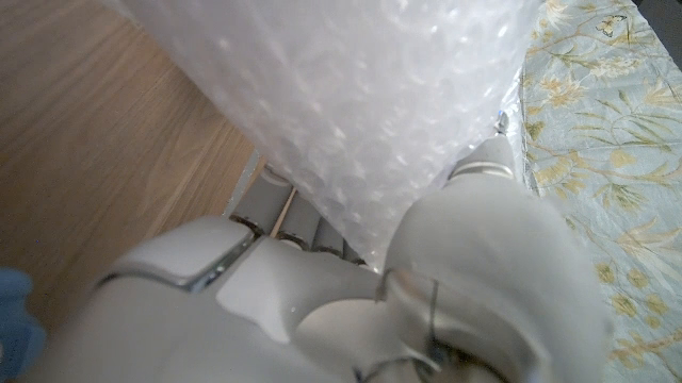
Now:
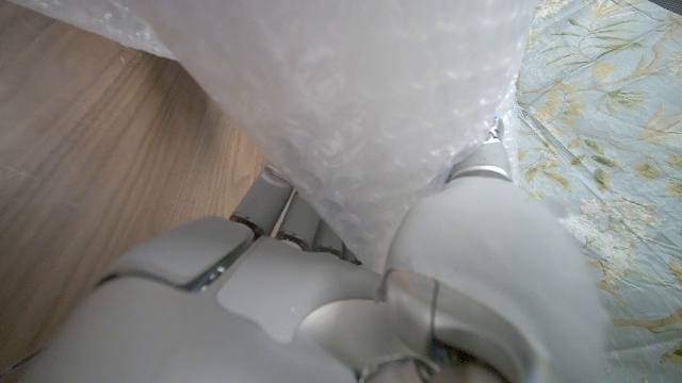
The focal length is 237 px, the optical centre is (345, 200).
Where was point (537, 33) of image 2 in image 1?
[582, 91]
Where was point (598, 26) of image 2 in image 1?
[643, 111]
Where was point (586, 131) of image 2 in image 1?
[572, 211]
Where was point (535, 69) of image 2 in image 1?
[560, 128]
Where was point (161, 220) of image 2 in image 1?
[97, 128]
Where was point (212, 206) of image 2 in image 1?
[165, 133]
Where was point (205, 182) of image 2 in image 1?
[165, 106]
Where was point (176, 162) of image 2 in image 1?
[136, 75]
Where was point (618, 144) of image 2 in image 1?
[593, 236]
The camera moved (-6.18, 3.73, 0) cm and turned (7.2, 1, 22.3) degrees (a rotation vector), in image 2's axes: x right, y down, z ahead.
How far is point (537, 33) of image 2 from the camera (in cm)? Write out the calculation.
Match in image 1: (582, 91)
Lens distortion: small, but non-square pixels can throw off triangulation
Depth: about 62.7 cm
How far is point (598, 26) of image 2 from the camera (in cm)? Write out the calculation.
Match in image 1: (643, 111)
Lens distortion: small, but non-square pixels can throw off triangulation
Depth: about 56.7 cm
